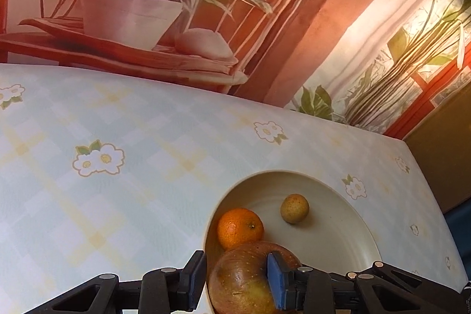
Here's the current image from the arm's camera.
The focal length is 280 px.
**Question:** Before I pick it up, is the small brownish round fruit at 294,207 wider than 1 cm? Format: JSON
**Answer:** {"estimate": true}

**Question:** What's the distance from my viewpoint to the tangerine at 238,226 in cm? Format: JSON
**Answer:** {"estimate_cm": 20.2}

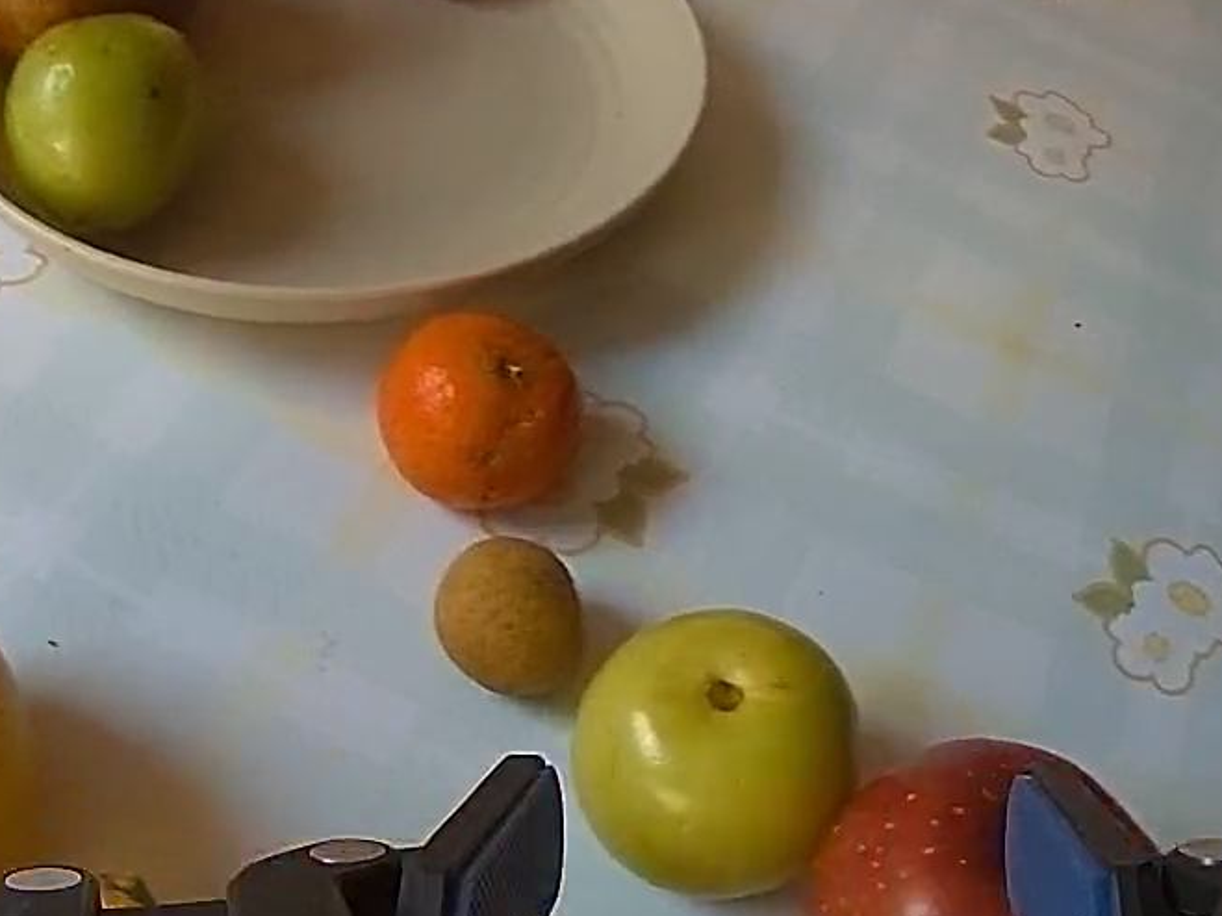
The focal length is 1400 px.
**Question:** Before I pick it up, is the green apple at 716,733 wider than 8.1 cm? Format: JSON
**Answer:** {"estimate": false}

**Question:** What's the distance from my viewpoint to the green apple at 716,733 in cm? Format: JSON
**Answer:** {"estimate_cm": 21.2}

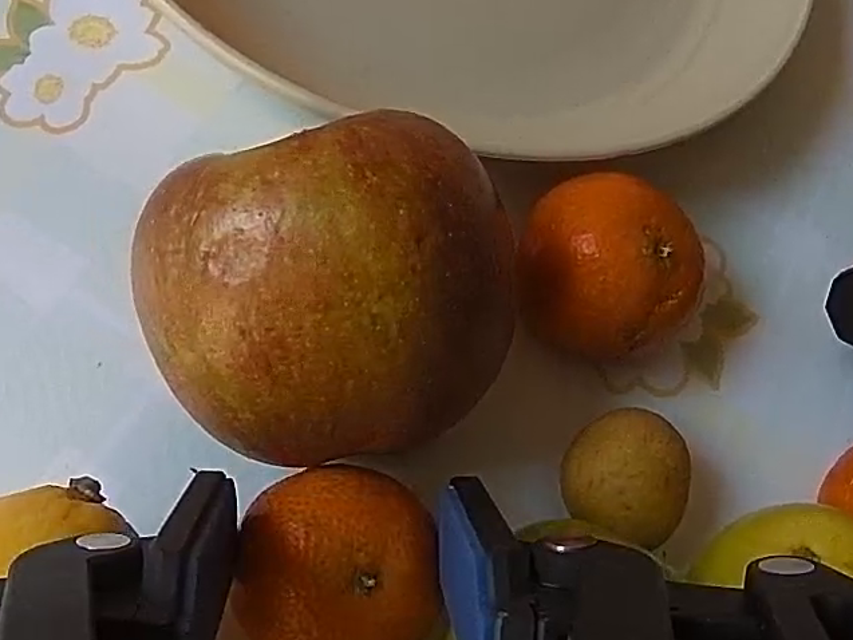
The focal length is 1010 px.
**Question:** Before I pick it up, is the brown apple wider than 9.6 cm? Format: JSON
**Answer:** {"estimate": false}

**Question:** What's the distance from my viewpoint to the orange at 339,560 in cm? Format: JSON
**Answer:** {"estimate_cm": 14.7}

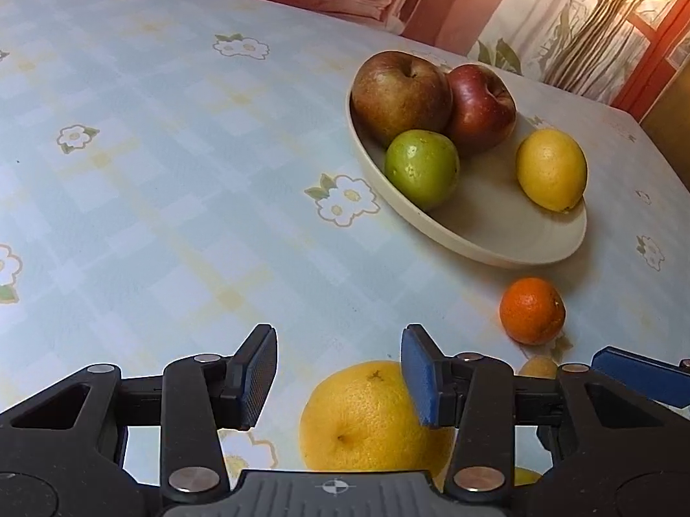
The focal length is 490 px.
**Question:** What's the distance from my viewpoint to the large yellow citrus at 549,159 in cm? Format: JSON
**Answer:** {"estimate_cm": 32.0}

